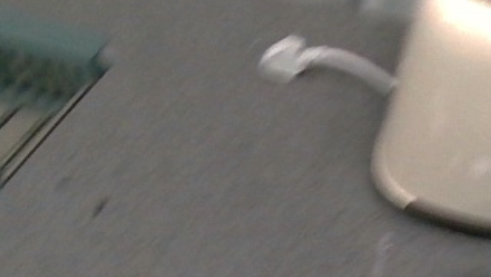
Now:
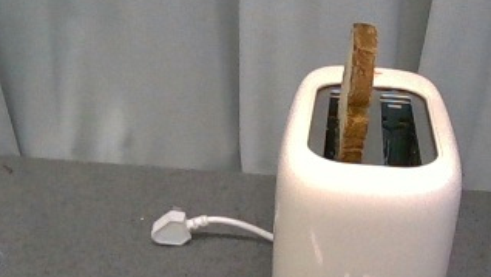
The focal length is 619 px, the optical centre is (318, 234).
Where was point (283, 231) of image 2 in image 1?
[412, 71]
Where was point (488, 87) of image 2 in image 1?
out of view
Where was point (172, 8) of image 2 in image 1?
out of view
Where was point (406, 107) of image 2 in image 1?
out of view
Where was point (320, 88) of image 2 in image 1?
out of view
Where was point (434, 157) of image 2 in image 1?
out of view
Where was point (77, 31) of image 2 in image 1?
out of view
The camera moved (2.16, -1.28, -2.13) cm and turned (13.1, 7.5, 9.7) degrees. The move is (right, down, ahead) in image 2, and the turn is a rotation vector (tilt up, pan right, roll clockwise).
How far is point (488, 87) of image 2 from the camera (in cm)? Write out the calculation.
In image 1: out of view, so can't triangulate
Depth by eye: about 65.7 cm
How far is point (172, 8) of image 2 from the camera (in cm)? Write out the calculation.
In image 1: out of view, so can't triangulate
Depth by eye: about 63.3 cm
